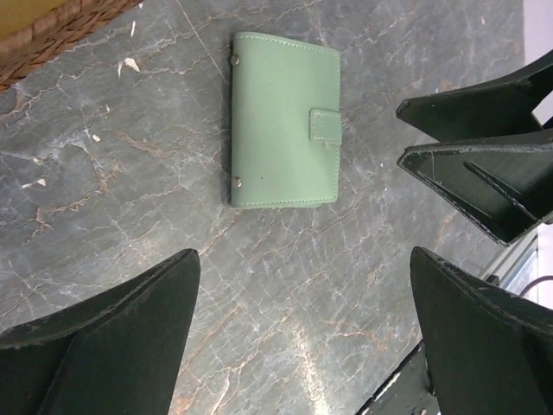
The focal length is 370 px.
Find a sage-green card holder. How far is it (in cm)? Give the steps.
Pixel: (285, 73)
Edges: (286, 39), (286, 206)
Size in the image = 206 - 39 = 167 px
True size ~ 10.4 cm
Depth = focal length * true size / size in the image = 370 * 10.4 / 167 = 23.0 cm
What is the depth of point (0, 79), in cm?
13.8
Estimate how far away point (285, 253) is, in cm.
27.3
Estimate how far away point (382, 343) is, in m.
0.37
